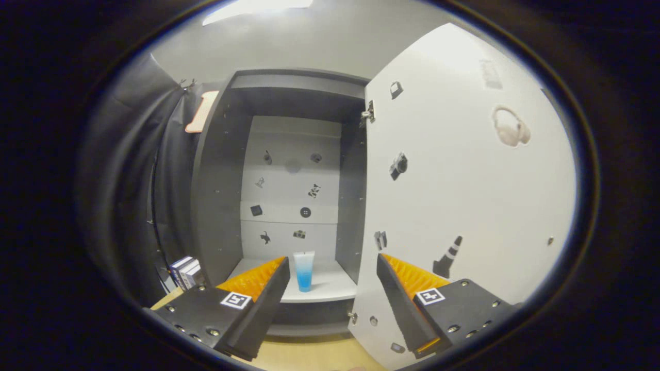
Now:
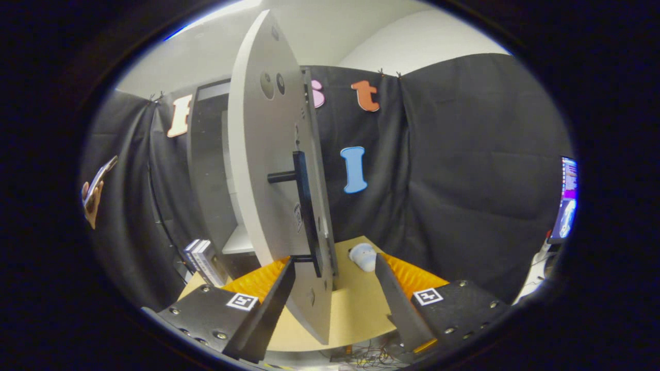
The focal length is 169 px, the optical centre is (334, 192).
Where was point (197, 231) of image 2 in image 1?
[190, 246]
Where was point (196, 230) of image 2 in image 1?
[189, 244]
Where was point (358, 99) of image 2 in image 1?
hidden
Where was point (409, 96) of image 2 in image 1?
hidden
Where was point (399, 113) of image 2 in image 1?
hidden
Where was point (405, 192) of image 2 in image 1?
hidden
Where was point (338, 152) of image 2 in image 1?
hidden
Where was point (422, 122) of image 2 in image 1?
hidden
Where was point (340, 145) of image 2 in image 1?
hidden
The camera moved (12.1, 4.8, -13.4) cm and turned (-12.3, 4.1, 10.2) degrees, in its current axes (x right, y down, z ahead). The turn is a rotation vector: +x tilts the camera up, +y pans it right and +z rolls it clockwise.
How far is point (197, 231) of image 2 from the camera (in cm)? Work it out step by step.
In image 1: (190, 246)
Lens distortion: too large to triangulate
Depth by eye ≈ 71.1 cm
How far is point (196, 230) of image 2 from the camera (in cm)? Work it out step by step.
In image 1: (189, 244)
Lens distortion: too large to triangulate
Depth by eye ≈ 70.7 cm
